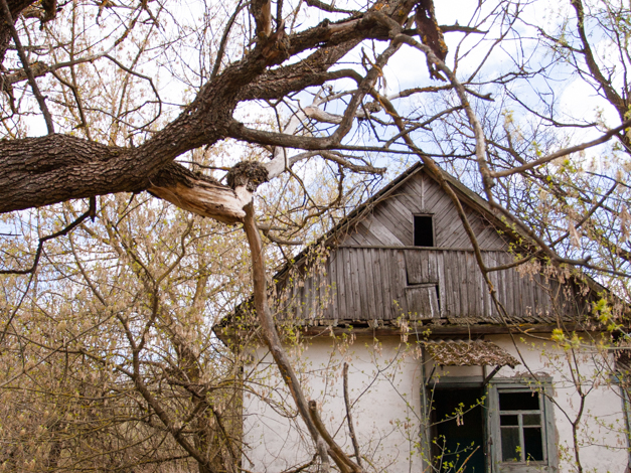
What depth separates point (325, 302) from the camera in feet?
31.0

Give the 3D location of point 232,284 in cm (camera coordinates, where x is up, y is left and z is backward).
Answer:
(-62, 106, -830)

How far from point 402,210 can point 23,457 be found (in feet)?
22.7

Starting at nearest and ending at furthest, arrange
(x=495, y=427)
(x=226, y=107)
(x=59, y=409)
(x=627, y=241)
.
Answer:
(x=627, y=241), (x=226, y=107), (x=59, y=409), (x=495, y=427)

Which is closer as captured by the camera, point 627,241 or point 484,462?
point 627,241

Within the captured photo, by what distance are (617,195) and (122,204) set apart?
15.6 ft

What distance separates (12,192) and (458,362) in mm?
7058

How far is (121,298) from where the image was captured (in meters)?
7.48

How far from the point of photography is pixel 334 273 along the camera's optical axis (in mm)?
10439

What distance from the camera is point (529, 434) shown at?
10.6 m

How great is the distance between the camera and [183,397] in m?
7.61

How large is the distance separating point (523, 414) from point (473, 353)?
1.54 m

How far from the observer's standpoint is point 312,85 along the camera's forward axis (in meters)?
4.26

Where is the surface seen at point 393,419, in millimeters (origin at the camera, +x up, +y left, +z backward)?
(-2714, -1157, -9540)

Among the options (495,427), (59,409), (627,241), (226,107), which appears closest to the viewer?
(627,241)

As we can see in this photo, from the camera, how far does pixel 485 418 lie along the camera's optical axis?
9.73 m

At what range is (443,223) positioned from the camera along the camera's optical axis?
1125 cm

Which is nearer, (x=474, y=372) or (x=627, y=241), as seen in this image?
(x=627, y=241)

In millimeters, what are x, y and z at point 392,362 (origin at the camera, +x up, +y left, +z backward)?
(-1907, -1155, -9737)

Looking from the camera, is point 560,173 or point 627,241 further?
point 560,173

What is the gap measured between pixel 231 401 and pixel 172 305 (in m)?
1.47

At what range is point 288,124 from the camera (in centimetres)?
593

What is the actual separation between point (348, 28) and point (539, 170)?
10.4 feet
